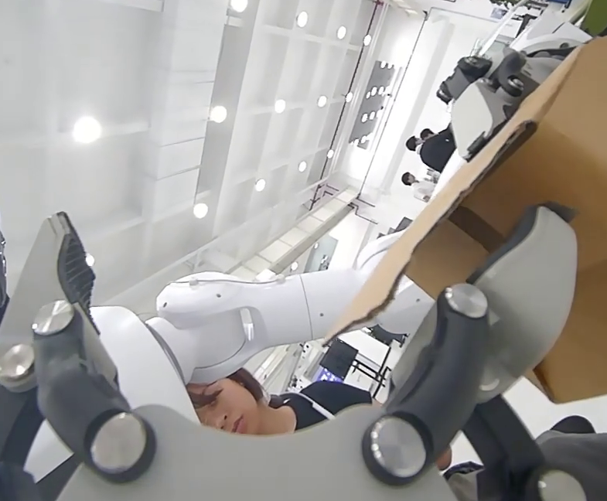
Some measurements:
> Is the surface at (226,126) nearer to the camera than the surface at (347,182), or the other way round?
The surface at (226,126)
> Quick one: depth of the surface at (257,136)? Answer in m.
About 5.66 m
> Depth ordering question: the surface at (61,165) in front of the surface at (42,364) relative to the camera? Reply YES or NO.
NO
> What distance separates the surface at (71,101) from the camera? Answer in m.
About 3.52 m
